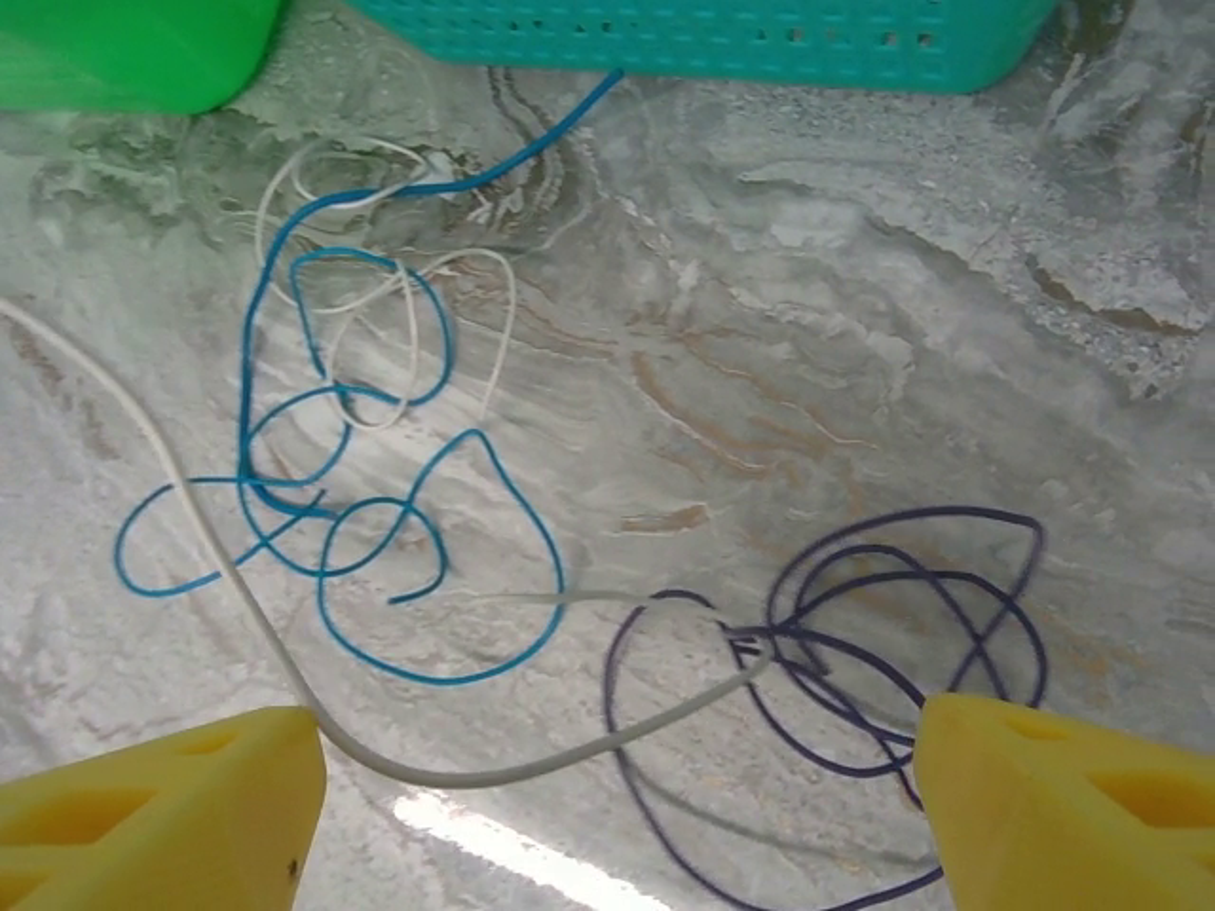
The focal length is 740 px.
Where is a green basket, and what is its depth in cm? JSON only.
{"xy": [120, 55], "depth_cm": 25.4}
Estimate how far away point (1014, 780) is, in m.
0.07
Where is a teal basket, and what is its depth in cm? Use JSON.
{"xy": [908, 46], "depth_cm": 17.3}
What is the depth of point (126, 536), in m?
0.27
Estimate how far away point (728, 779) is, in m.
0.18
